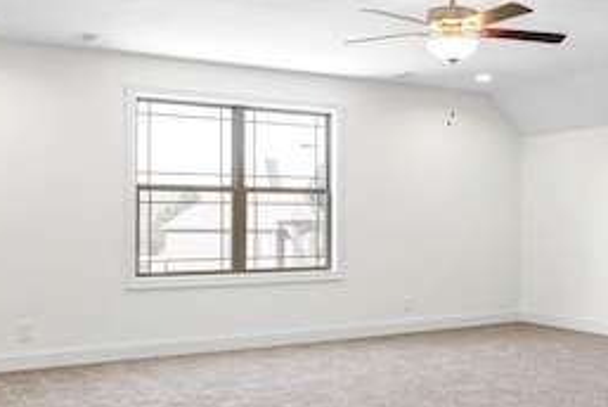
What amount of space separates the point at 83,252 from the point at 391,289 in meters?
2.83

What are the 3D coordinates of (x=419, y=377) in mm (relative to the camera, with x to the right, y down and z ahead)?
(833, 1248, 5936)

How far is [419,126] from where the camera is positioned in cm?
829

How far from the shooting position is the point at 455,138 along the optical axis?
8.49 meters

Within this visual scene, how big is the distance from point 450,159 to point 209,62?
264 centimetres

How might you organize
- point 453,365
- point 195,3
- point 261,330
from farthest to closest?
point 261,330
point 453,365
point 195,3

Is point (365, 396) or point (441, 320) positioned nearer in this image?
point (365, 396)

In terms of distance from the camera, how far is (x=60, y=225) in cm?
680

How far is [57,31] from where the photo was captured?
629 centimetres

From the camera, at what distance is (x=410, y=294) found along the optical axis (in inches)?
323

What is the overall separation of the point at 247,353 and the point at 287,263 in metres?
1.02

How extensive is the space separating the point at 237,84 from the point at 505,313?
12.2ft

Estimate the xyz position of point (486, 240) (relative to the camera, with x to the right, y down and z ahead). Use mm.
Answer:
(1920, 388, 8648)

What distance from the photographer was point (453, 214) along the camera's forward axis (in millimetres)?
8456

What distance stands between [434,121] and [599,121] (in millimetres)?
1651

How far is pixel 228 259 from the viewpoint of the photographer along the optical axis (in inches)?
297

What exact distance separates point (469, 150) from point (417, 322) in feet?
6.15

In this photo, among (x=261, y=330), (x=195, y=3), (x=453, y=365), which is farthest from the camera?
(x=261, y=330)

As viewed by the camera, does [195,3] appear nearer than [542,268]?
Yes

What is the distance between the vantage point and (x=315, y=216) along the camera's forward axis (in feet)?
26.1

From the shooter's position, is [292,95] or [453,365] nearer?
[453,365]

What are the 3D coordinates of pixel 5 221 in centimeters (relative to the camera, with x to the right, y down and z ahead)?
(-212, 13, 664)

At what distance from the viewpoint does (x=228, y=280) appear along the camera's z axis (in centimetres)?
739
